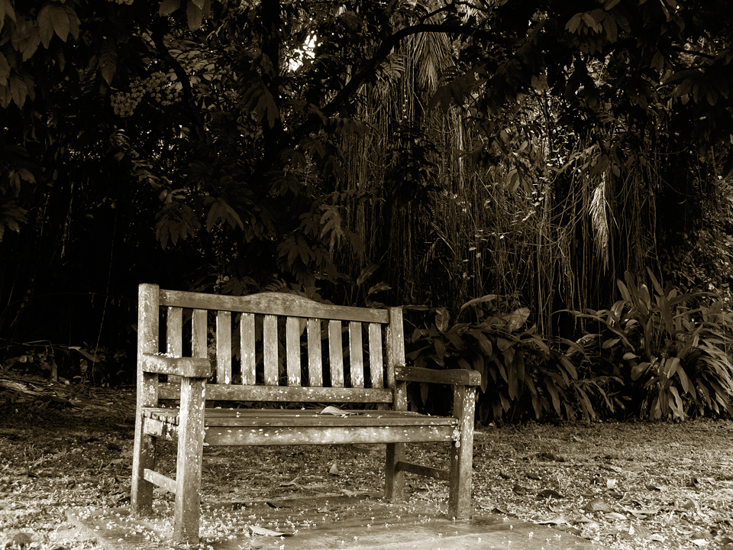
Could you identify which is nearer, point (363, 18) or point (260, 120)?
point (260, 120)

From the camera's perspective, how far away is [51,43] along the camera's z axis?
2.94 meters

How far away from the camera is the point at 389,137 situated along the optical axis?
6.50 metres

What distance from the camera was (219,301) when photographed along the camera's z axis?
2922 mm

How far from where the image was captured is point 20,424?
488cm

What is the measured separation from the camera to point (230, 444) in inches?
94.0

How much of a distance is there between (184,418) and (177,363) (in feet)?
0.62

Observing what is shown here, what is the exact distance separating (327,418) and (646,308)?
5.07 meters

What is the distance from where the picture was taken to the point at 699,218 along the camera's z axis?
789cm

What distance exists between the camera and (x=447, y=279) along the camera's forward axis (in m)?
6.79

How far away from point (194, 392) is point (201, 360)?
0.11 meters

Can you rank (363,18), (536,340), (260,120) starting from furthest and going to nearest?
(536,340) → (363,18) → (260,120)

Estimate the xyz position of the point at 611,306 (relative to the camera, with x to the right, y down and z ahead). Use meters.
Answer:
(2.55, 0.33, 7.29)

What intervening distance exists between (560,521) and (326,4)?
401 cm

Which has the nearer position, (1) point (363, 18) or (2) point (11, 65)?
(2) point (11, 65)

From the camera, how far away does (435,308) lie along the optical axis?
20.6ft

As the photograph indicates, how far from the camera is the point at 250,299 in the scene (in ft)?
9.87

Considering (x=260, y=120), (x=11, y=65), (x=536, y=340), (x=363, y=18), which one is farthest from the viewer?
(x=536, y=340)

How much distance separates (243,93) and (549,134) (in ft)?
12.5

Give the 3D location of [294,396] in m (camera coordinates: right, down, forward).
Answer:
(-0.31, 0.52, 2.96)

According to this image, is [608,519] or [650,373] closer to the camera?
[608,519]

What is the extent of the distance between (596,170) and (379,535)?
233 cm

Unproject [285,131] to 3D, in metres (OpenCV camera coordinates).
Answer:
(-0.57, -1.02, 4.97)
